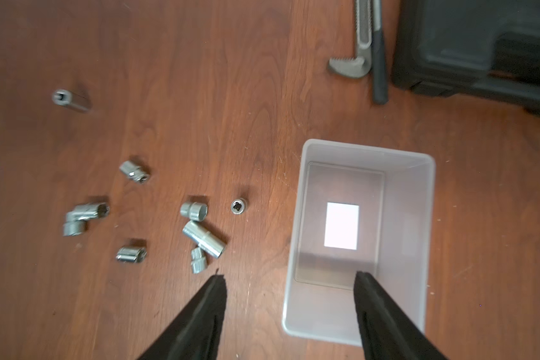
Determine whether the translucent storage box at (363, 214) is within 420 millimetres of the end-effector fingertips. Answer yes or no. Yes
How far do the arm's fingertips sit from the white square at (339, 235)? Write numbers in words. One hundred sixty-one millimetres
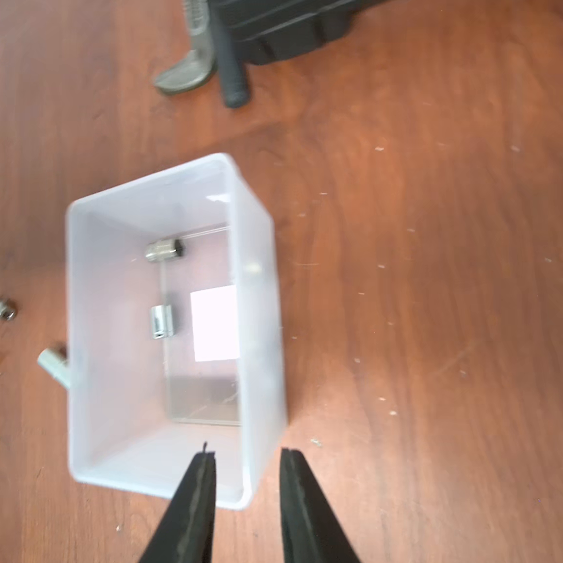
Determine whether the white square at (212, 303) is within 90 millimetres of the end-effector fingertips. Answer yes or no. No
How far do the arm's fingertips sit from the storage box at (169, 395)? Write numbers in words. One hundred fifty-five millimetres
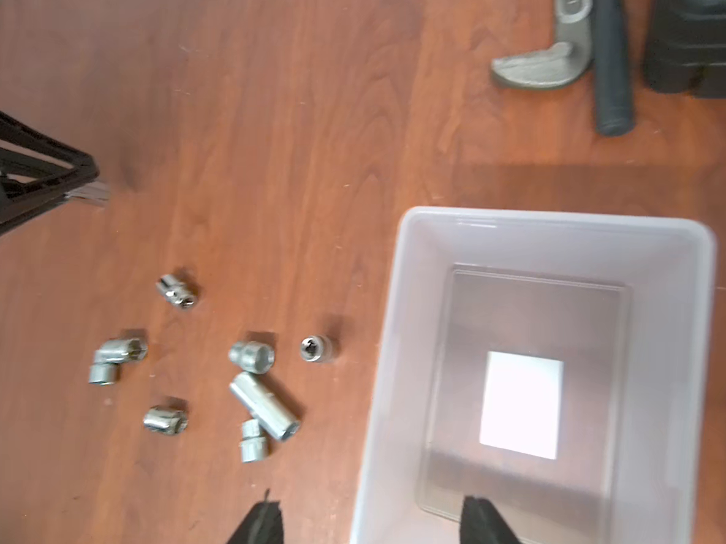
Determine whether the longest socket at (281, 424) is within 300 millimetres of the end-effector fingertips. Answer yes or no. Yes
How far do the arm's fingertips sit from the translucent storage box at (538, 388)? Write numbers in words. One hundred forty-three millimetres
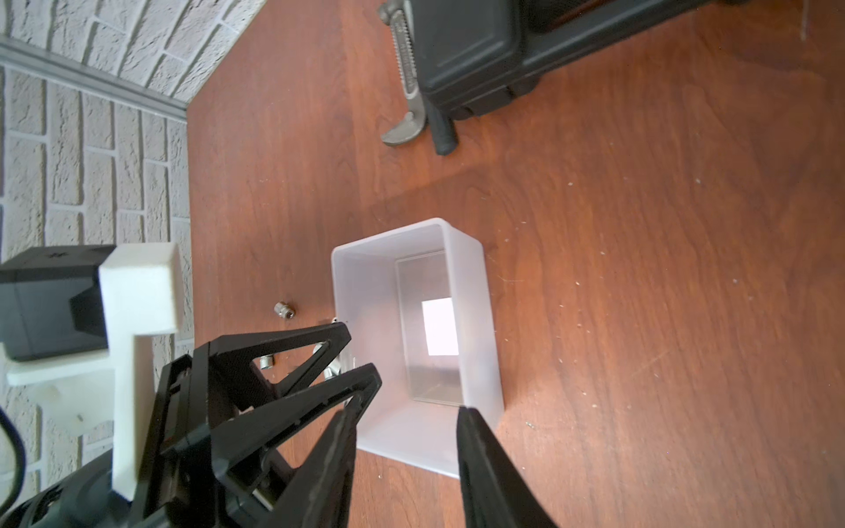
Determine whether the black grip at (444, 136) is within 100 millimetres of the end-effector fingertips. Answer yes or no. No
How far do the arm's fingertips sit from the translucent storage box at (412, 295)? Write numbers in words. One hundred eighty-six millimetres
